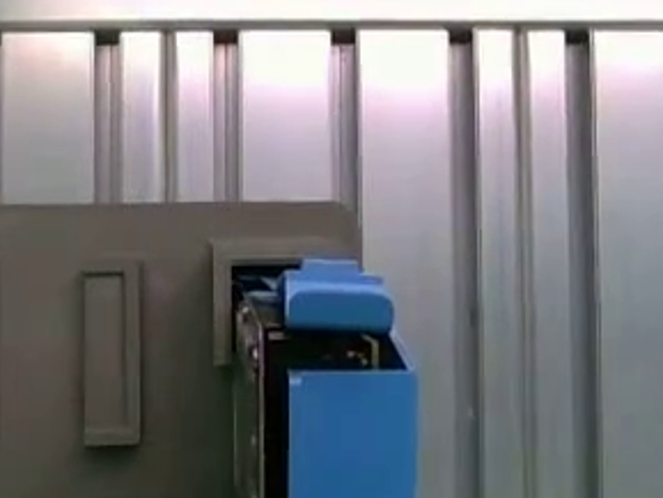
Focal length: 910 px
range to the spot at pixel [184, 145]: 11.7 inches
the spot at pixel [425, 363] camera distance: 12.1 inches
the spot at pixel [420, 363] depth estimate: 12.1 inches
Euclidean the spot at pixel [267, 79]–the spot at pixel [425, 363]: 4.3 inches
the spot at pixel [487, 471]–the spot at pixel [508, 450] distance: 0.4 inches
range to the spot at pixel [487, 471]: 12.3 inches
